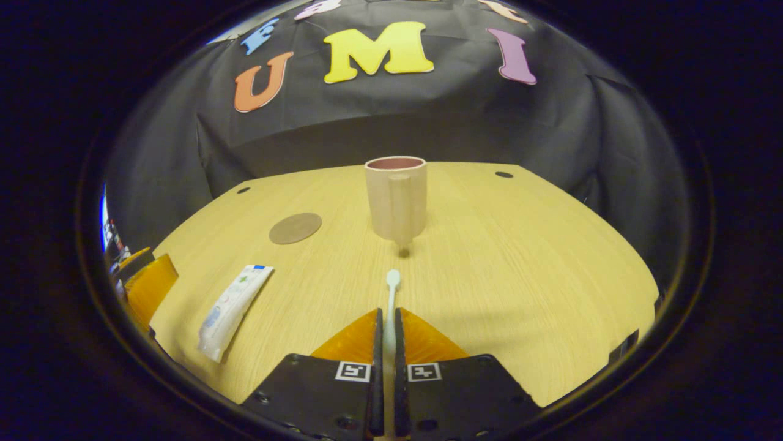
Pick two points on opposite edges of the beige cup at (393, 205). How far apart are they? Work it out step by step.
Real size ≈ 7.1 cm
Opposite edges: (369, 205), (426, 205)
Size in the image = 426 − 369 = 57 px
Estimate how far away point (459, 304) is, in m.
0.161
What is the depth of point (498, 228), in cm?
26.0
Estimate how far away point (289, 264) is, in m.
0.220
